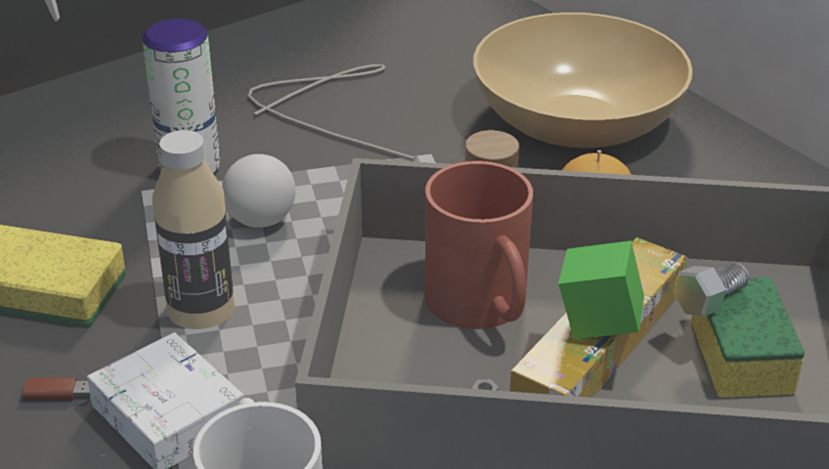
In the real world, the longest dimension of the mug at (477, 248) is about 4.9 in.
Looking through the camera, the sponge at (751, 343) is about 36.7 in away.
The Euclidean distance from the sponge at (751, 343) to the cube at (602, 290) measures 4.5 in.
The cube at (602, 290) appears at a camera distance of 35.8 in.
